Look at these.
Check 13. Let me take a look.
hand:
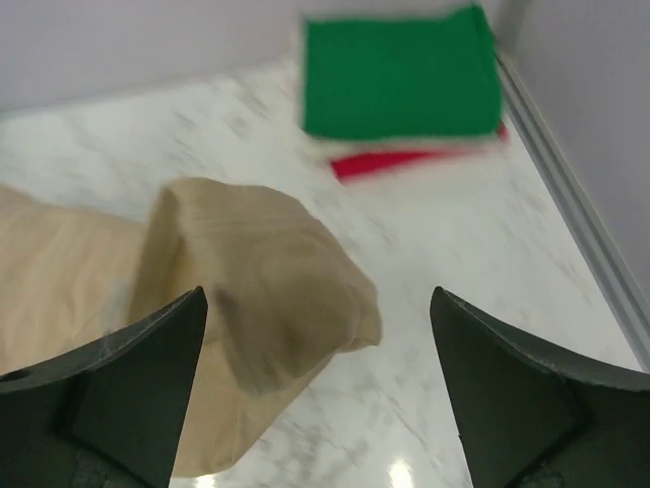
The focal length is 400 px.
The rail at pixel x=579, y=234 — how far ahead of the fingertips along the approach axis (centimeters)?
22.2 centimeters
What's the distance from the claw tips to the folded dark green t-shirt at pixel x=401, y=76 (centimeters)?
39.9 centimeters
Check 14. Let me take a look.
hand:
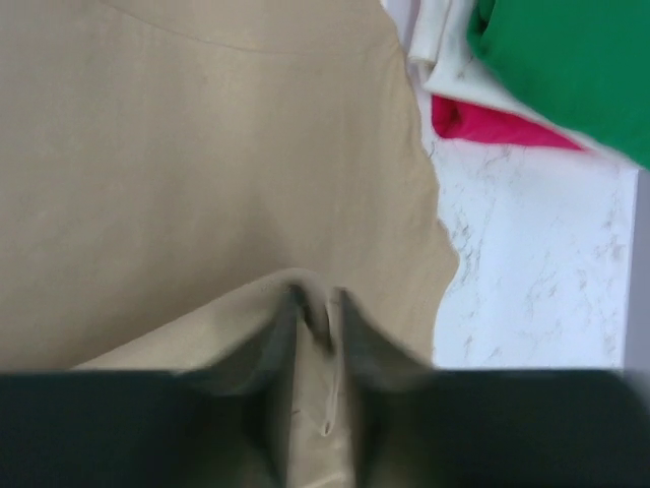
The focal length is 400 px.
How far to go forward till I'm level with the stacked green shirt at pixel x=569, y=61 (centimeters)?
13.3 centimeters
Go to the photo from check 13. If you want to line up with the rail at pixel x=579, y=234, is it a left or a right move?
right
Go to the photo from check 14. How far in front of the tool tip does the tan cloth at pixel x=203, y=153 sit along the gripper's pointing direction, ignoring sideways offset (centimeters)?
10.4 centimeters
